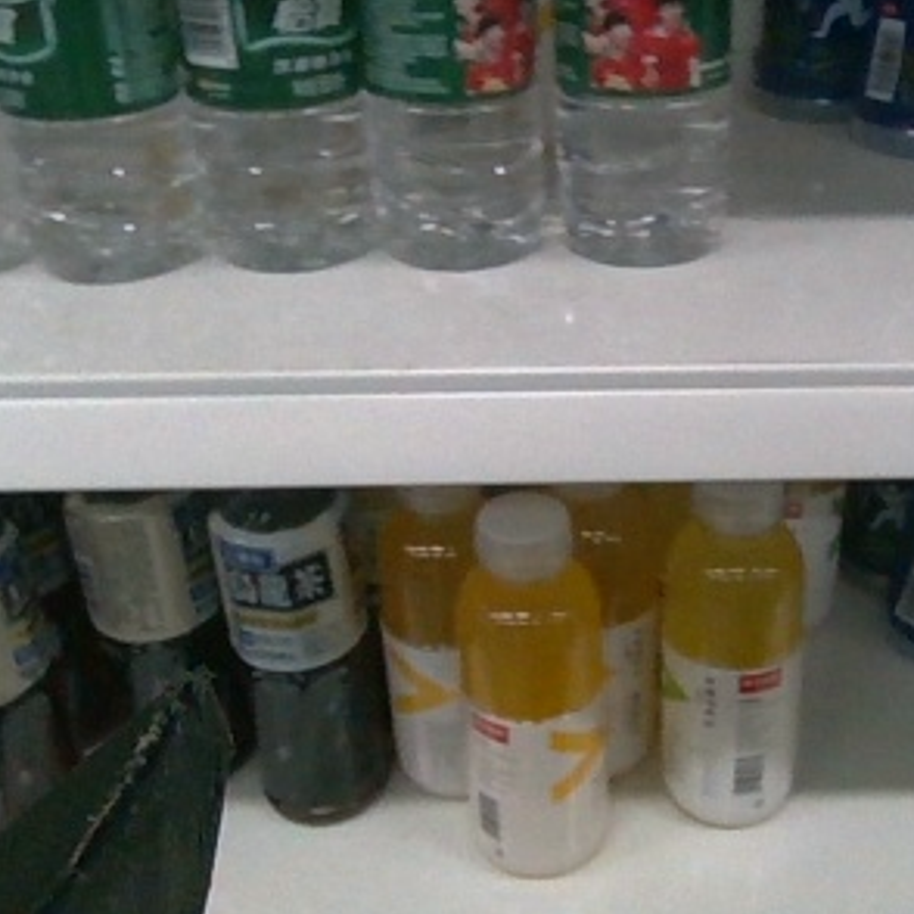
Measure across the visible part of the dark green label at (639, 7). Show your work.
Physical size ≈ 5.9 cm
Edge pixels: (558, 7), (732, 7)
Size in pixels = 732 - 558 = 174 px
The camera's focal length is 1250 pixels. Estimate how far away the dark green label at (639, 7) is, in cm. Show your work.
Depth = focal length · physical size / size in pixels = 1250 · 5.9 / 174 = 42.4 cm
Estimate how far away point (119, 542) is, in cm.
56.1
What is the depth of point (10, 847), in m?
0.078
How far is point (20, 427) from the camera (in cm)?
38.5
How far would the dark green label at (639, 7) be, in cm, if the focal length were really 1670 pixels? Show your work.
Depth = focal length · physical size / size in pixels = 1670 · 5.9 / 174 = 56.6 cm
